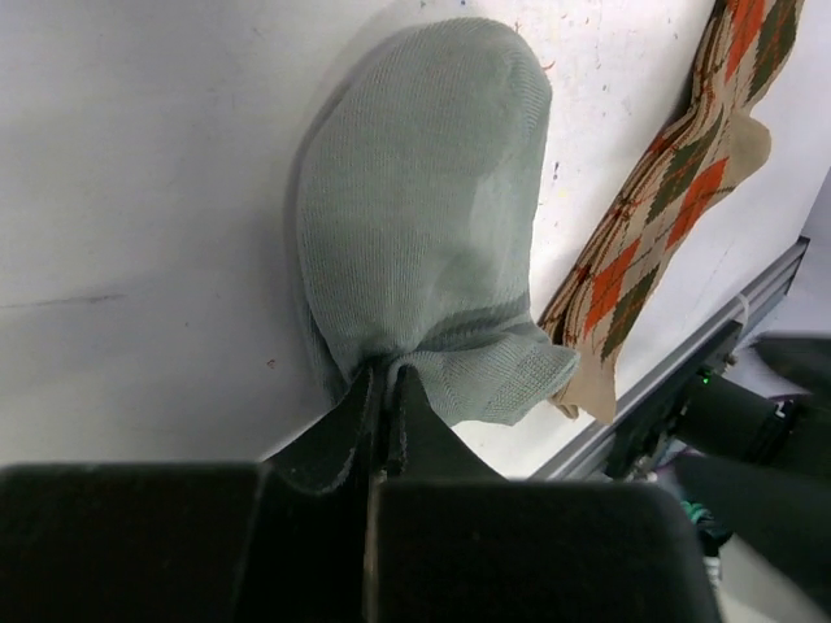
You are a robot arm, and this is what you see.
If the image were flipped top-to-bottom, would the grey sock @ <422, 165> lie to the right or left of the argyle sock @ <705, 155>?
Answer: Left.
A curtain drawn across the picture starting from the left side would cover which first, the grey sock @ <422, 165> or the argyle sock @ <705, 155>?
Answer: The grey sock.
